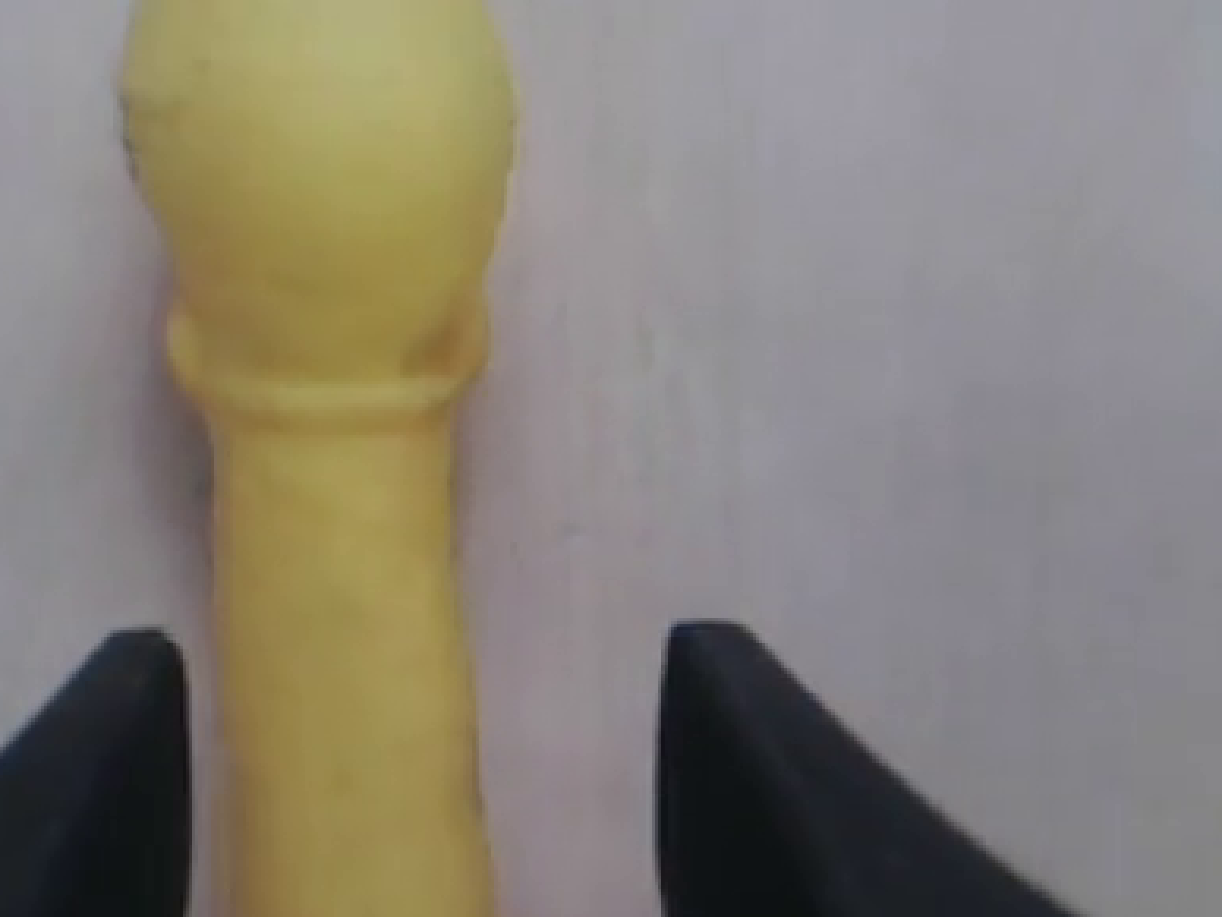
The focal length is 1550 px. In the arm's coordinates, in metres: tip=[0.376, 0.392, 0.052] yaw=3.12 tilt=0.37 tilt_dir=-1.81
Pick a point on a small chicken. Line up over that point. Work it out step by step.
Small chicken: pixel (316, 74)
Where the gripper would land: (392, 668)
Gap right in the picture ≈ -0.008 m
Gap up in the picture ≈ 0.054 m
Picture right, in the arm's axes = (cos(yaw), sin(yaw)) = (cos(3.12), sin(3.12)) = (-1.000, 0.022)
Picture up, in the arm's axes = (-sin(yaw), cos(yaw)) = (-0.022, -1.000)
Move = gap right × picture right + gap up × picture up = -0.008 × (-1.000, 0.022) + 0.054 × (-0.022, -1.000) = (0.007, -0.054) m
New position = tip + move = (0.376, 0.392) + (0.007, -0.054) = (0.383, 0.338) m
Length of the move = √(0.007² + (-0.054)²) = 0.054 m
Lined up before moving (within 0.02 m)? 0.054 ≥ 0.02, so no
